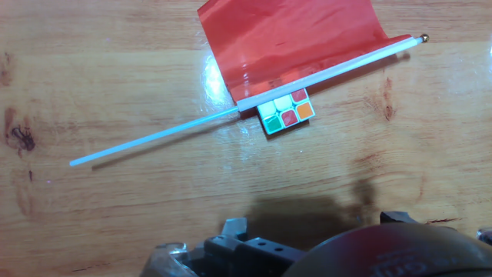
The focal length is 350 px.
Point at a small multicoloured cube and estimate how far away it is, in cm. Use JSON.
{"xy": [287, 111], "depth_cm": 36.9}
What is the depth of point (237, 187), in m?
0.428
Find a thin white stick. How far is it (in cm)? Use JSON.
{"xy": [177, 129], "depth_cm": 36.6}
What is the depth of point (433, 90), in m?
0.423
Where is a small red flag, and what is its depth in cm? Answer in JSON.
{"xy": [279, 39], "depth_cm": 41.7}
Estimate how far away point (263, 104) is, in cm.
36.9
